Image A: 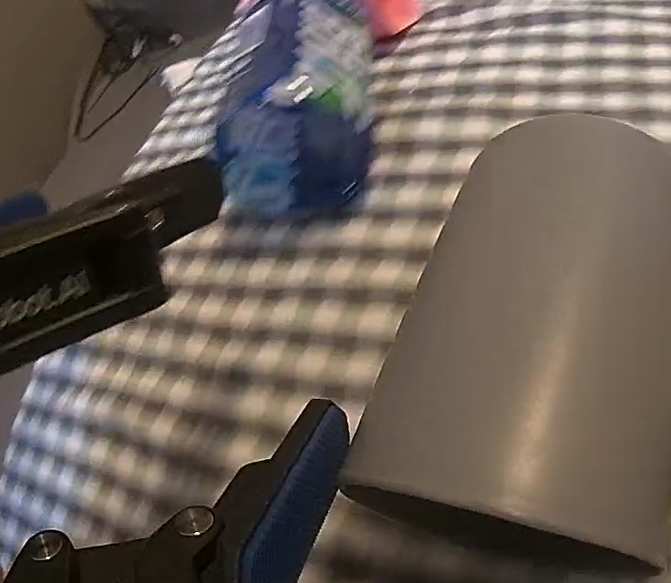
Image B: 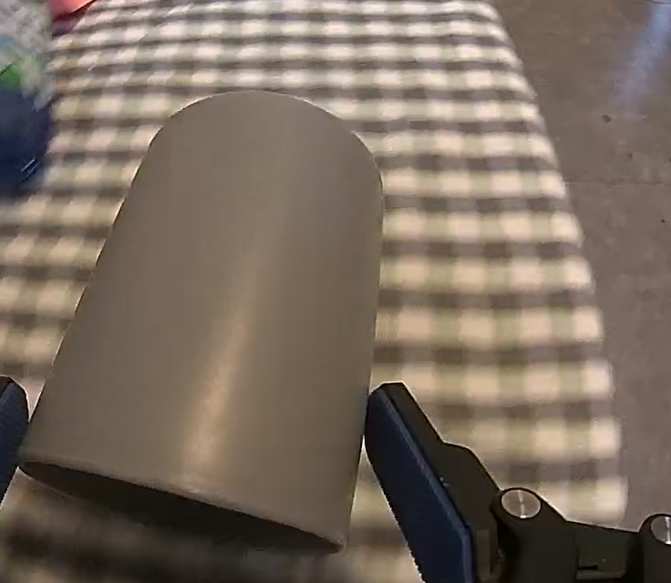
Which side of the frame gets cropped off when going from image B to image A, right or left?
Right

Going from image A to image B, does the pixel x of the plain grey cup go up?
No

